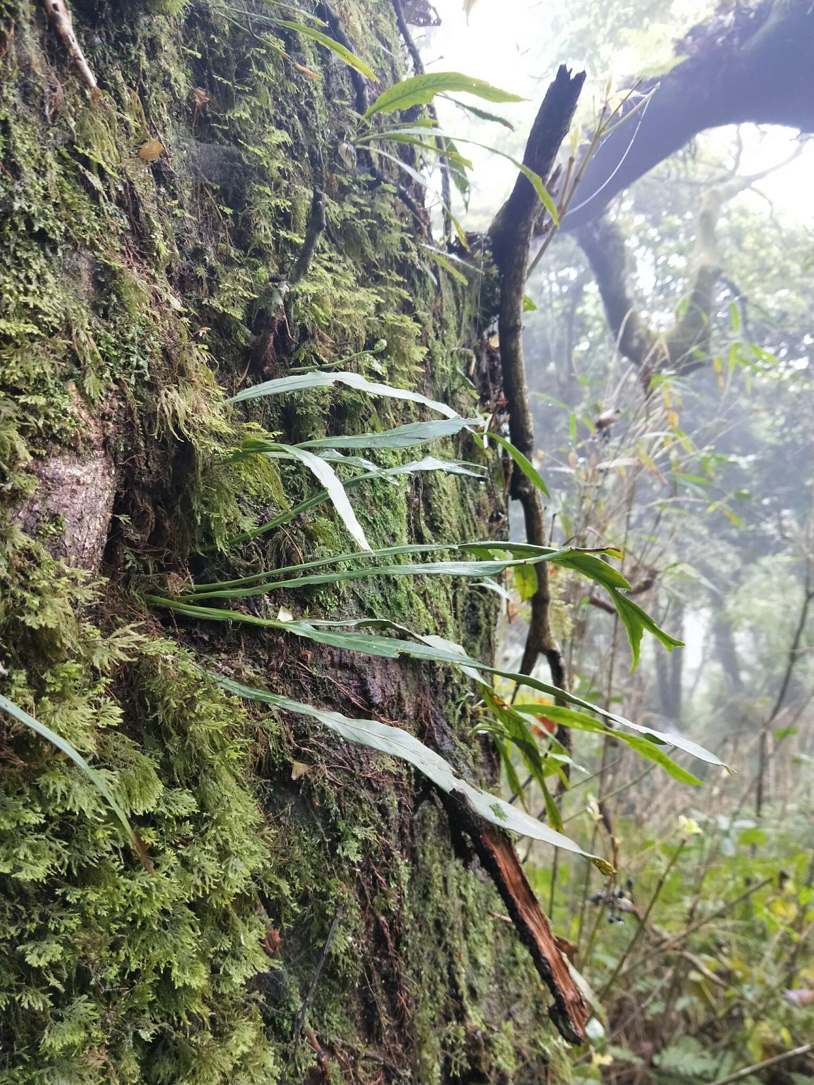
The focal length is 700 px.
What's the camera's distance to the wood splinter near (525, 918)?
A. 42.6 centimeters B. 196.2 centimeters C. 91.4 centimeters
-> A
